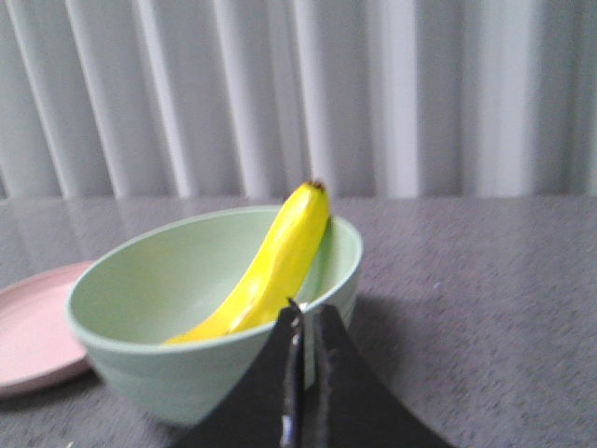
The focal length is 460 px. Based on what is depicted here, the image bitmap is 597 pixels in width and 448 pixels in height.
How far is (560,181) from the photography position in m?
0.616

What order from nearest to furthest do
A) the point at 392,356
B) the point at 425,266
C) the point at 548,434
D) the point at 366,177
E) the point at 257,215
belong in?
1. the point at 548,434
2. the point at 392,356
3. the point at 257,215
4. the point at 425,266
5. the point at 366,177

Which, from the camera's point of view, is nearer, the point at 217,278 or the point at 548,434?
the point at 548,434

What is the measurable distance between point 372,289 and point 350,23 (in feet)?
1.258

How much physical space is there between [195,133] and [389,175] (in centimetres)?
33.2

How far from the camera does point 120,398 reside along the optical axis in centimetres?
33.9

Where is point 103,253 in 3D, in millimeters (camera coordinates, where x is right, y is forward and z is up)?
(-270, 623, -53)

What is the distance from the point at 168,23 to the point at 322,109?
27.5 centimetres

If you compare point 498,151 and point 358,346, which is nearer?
point 358,346

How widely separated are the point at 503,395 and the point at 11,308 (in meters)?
0.468

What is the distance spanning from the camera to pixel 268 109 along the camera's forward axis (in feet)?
2.344

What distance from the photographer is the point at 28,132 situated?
902 millimetres

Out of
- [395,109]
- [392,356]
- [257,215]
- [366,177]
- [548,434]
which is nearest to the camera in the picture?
[548,434]

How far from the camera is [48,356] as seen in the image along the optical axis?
0.398 m

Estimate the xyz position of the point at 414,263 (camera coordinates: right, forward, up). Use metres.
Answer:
(0.117, 0.475, -0.051)

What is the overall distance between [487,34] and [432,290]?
1.154ft

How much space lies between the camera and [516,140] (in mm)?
598

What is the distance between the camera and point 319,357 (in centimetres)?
8.7

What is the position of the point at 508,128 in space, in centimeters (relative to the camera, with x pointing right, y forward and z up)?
(26.9, 59.9, 11.2)

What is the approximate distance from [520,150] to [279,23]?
0.375 meters

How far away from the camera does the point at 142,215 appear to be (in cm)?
76.2

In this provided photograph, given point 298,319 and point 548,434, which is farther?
point 548,434

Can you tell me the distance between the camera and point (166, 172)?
849mm
